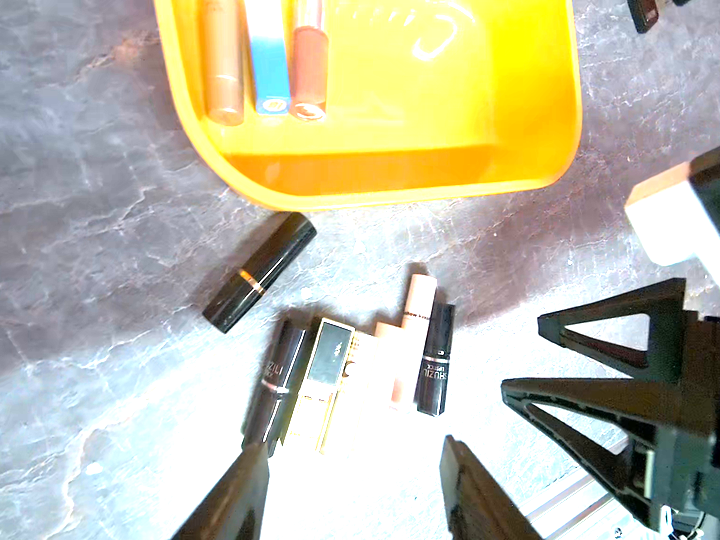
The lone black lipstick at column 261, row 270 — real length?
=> 3.1 inches.
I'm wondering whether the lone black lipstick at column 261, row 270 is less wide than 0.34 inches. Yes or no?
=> No.
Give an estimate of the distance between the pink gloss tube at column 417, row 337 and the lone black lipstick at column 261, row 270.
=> 4.5 inches.
